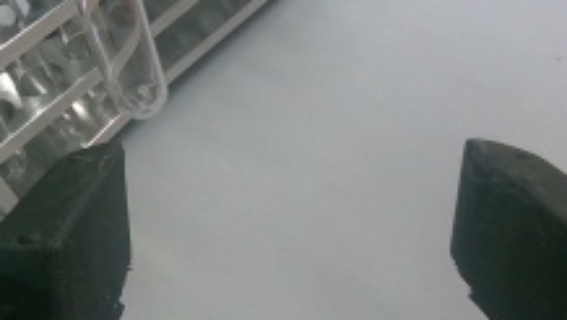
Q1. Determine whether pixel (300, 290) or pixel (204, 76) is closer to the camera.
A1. Pixel (300, 290)

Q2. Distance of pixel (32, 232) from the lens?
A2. Approx. 70 millimetres

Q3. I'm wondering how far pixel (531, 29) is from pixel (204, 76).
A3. Approx. 154 millimetres

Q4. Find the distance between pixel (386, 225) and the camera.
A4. Approx. 208 millimetres

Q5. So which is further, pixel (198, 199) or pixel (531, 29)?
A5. Pixel (531, 29)

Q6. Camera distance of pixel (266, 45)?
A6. Approx. 280 millimetres

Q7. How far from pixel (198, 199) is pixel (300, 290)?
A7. Approx. 57 millimetres

